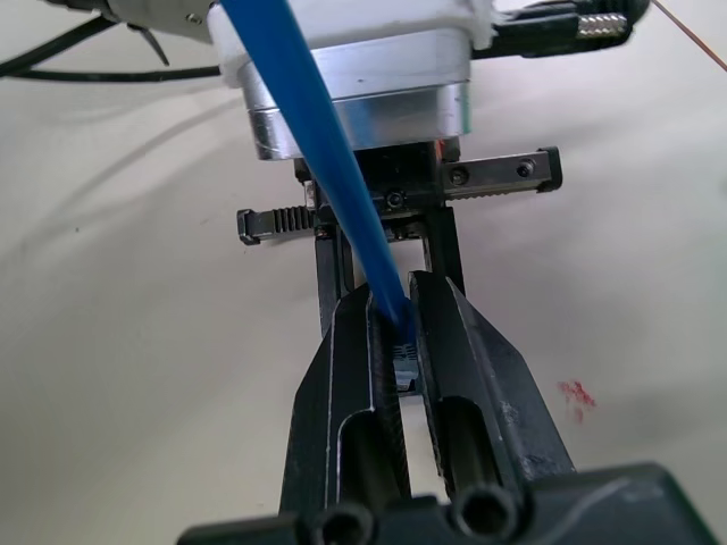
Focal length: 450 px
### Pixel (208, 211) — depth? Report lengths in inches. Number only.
8.4

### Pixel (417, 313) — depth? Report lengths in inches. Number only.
3.1

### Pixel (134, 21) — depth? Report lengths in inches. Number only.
7.2

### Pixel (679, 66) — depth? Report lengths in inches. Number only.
8.3

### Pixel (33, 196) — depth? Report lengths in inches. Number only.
9.2

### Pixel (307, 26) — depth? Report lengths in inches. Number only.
3.1

